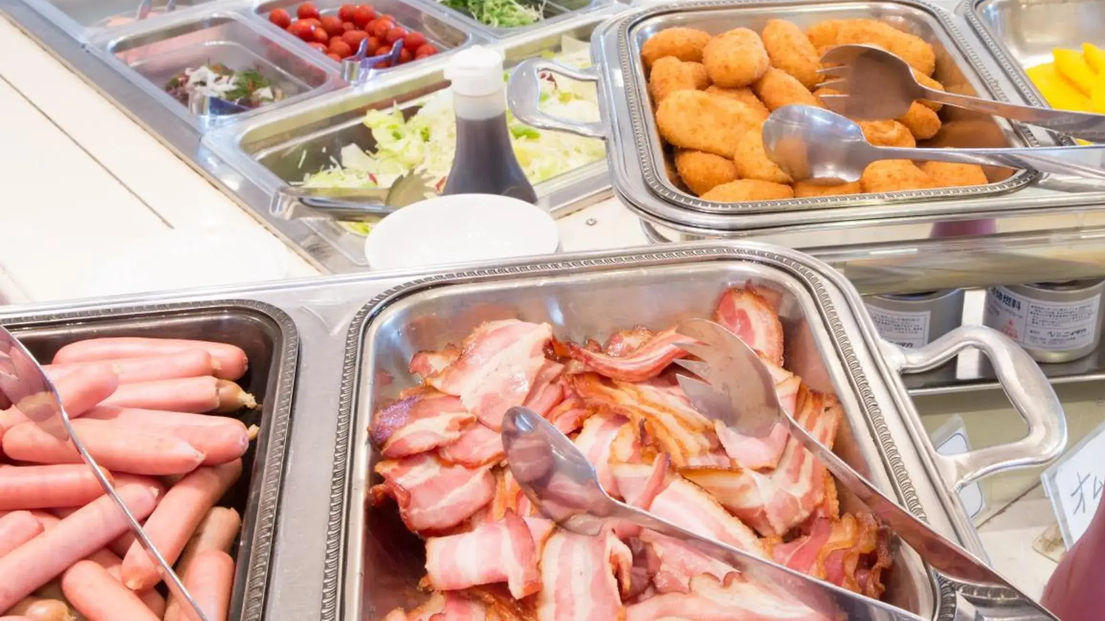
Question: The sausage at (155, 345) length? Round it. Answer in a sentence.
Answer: That's around 4 inches.

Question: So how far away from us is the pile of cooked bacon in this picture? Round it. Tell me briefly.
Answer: Roughly 27 inches.

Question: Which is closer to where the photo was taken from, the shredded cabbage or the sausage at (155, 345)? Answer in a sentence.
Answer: It's the sausage.

